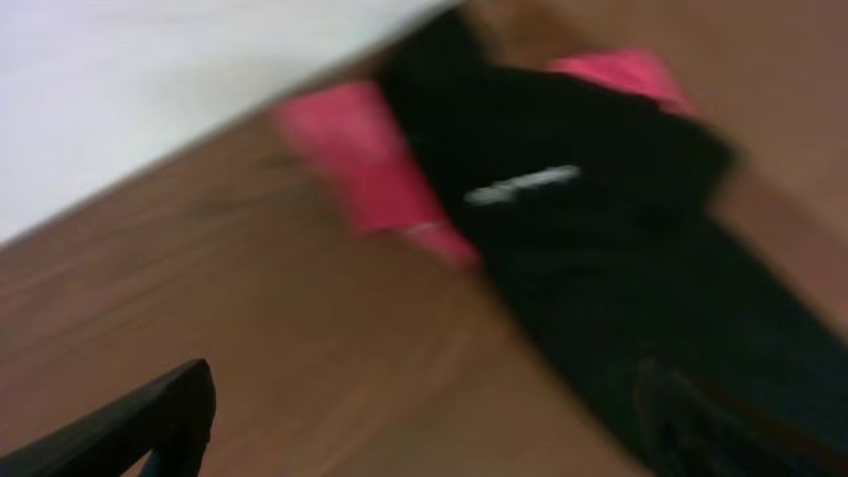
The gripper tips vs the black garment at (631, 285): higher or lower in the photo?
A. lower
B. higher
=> A
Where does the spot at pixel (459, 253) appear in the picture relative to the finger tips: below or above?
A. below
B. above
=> B
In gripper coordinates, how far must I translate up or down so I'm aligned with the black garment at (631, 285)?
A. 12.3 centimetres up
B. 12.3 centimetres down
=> B
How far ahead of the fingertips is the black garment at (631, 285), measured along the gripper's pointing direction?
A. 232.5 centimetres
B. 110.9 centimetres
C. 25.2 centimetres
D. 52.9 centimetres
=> C
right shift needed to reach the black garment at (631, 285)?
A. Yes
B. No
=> A
